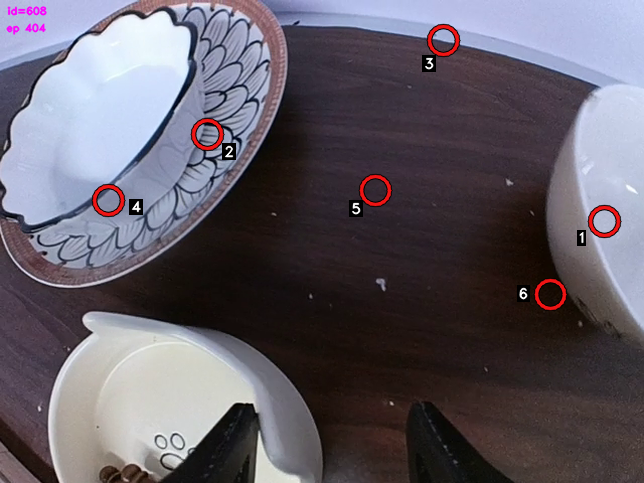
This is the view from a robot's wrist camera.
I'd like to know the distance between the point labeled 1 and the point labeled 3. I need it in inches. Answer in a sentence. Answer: The distance is about 6.2 in.
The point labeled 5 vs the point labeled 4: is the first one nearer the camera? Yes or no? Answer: No
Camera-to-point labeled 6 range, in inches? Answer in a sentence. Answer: That's 5.6 in.
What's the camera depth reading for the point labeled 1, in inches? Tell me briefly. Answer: 5.2 in.
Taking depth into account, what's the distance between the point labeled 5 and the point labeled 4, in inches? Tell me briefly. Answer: Close to 4.8 in.
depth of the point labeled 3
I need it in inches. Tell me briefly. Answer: 7.9 in or so.
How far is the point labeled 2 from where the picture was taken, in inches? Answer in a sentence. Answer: It's 6.4 in away.
